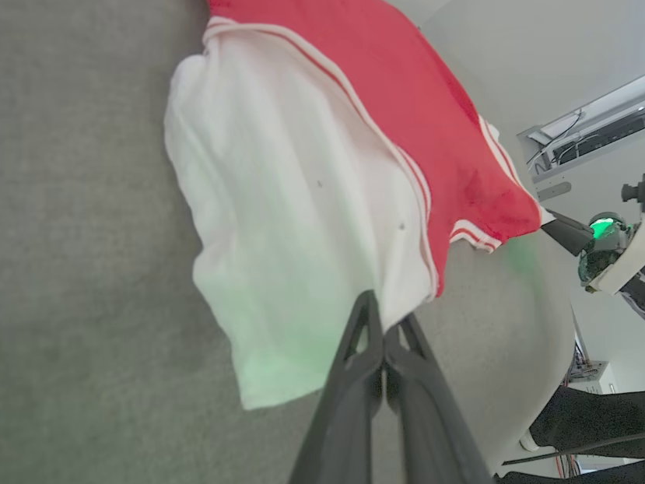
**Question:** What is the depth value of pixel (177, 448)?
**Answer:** 154 mm

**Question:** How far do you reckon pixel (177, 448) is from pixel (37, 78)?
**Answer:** 154 mm

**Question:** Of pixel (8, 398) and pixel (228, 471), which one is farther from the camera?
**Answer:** pixel (228, 471)

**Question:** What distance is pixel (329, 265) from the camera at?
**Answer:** 134 mm

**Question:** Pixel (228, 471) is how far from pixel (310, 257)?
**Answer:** 100 mm

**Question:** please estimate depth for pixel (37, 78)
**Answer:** 162 mm

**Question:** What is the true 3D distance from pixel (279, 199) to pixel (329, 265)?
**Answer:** 32 mm

